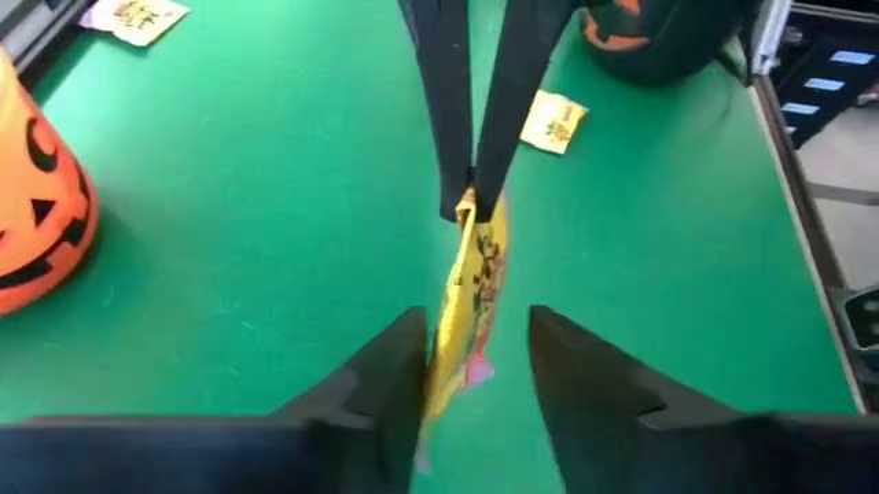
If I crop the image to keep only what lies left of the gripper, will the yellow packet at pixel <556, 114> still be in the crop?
no
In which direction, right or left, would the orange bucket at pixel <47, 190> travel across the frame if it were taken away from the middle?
left
